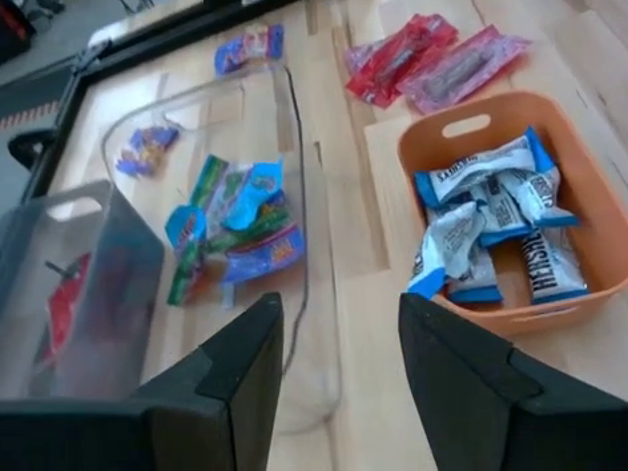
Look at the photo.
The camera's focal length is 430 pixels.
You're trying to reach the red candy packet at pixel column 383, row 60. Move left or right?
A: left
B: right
B

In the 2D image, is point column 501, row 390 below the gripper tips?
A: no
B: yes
B

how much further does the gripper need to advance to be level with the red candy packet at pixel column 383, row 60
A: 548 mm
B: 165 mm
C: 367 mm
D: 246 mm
C

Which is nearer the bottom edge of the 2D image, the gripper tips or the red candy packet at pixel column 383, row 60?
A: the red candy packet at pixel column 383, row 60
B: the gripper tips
B

